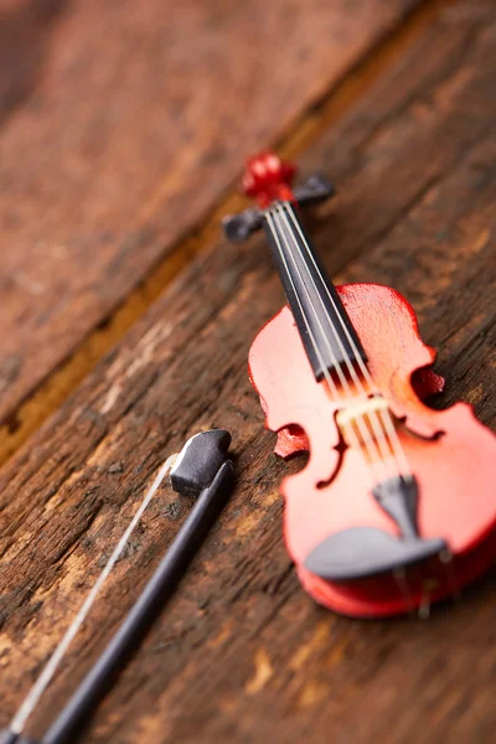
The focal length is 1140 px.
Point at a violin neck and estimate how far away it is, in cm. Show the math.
Pixel: (310, 294)
Edges: (274, 203), (340, 366)
Size in the image = √((340 - 274)² + (366 - 203)²) = 176 px
Real size ≈ 2.9 cm
Depth = focal length · real size / size in the image = 1140 · 2.9 / 176 = 18.8 cm
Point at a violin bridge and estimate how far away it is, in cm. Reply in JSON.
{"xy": [362, 419], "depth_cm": 17.2}
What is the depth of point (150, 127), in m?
0.275
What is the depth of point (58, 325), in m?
0.238
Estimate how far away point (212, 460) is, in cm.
18.5
